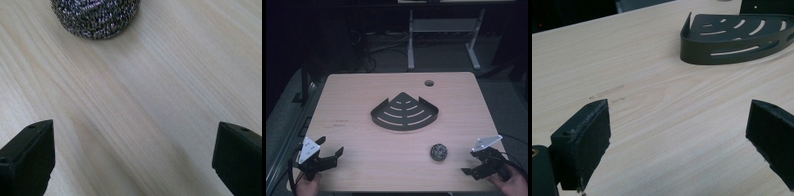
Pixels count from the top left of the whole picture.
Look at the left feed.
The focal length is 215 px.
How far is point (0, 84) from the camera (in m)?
0.14
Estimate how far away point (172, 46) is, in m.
0.14
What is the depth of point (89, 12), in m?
0.12
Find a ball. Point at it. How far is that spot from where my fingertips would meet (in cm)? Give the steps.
Where the fingertips would meet: at (130, 128), depth ≈ 11.2 cm
Ball: at (96, 13), depth ≈ 11.9 cm
Ahead = object depth − fingertip depth = 11.9 − 11.2 = 0.7 cm
Right of the fingertips ≈ -1.8 cm
Down from the fingertips ≈ -6.4 cm
Total distance = √(ahead² + right² + down²) = √(0.7² + (-1.8)² + (-6.4)²) = 6.7 cm
